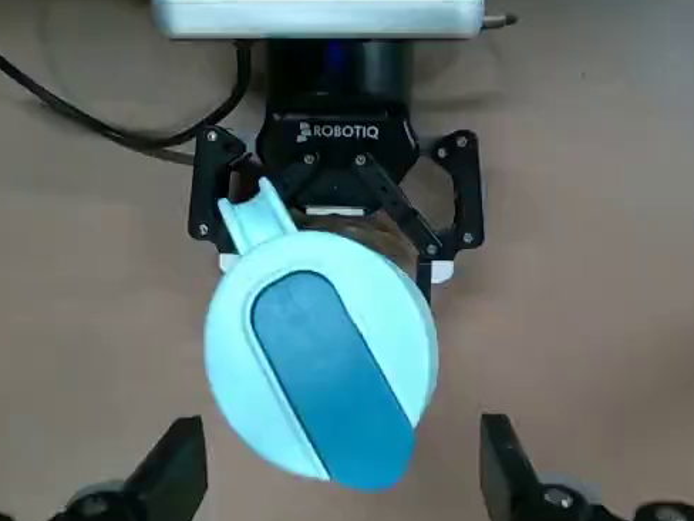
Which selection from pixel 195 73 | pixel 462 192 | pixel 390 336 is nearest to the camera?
pixel 390 336

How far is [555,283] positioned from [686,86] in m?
0.153

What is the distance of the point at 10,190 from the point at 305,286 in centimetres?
27.5

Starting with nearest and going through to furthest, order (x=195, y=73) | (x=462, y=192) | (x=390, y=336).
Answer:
1. (x=390, y=336)
2. (x=462, y=192)
3. (x=195, y=73)

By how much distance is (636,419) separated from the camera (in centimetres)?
34.6

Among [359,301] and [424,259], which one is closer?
[359,301]

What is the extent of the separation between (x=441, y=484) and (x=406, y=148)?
0.210 m

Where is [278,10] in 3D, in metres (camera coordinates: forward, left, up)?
(0.190, 0.024, 0.088)

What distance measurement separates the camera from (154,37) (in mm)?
323

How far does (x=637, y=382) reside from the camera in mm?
345

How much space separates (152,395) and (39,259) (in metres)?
0.103

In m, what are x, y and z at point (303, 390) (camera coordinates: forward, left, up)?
(0.123, 0.009, -0.029)

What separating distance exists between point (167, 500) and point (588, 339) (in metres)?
0.291

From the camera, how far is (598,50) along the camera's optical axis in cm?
33.2

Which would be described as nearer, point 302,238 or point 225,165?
point 302,238

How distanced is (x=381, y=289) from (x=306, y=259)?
0.019 metres

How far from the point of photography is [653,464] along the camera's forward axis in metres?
0.348

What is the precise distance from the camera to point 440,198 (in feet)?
1.096

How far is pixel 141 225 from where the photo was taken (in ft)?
1.079

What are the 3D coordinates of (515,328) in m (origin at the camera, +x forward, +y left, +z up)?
(0.340, -0.105, -0.042)

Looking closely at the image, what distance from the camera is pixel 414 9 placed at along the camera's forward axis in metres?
0.184

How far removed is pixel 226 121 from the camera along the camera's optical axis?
32.7cm
